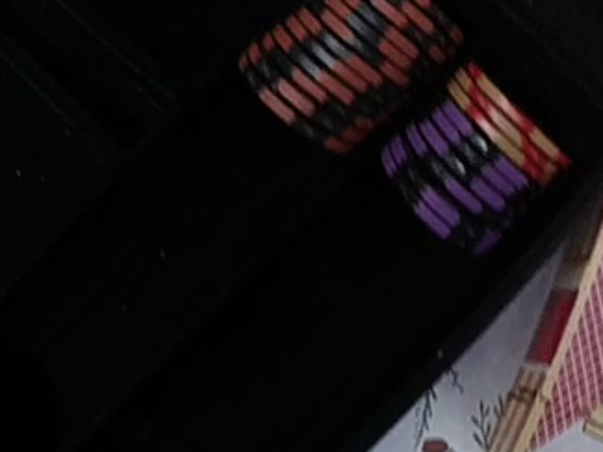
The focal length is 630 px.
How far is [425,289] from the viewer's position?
0.561 feet

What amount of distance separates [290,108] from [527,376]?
10.4 cm

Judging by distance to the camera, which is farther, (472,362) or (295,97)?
(472,362)

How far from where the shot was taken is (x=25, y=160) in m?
0.180

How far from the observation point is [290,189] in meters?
0.175

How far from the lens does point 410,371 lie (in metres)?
0.154

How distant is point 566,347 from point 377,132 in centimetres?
8.1

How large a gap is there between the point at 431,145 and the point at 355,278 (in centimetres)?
4.7

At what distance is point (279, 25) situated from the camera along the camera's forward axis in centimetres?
15.8

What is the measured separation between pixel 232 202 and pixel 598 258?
10.8 centimetres

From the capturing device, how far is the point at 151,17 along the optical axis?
189 millimetres

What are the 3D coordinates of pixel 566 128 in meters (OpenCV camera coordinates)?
(0.074, -0.029, 0.166)

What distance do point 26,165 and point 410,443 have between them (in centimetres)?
14.4

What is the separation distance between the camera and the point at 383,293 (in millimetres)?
178

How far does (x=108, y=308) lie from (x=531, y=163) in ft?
0.402

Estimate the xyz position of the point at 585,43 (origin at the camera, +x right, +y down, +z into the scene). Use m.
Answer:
(0.080, -0.053, 0.163)

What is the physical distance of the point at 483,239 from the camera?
0.505ft

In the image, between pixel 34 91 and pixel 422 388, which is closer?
pixel 422 388

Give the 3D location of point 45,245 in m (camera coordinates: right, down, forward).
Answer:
(-0.068, 0.004, 0.159)

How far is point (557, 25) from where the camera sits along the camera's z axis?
0.164m

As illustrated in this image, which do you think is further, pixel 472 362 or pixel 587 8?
pixel 472 362
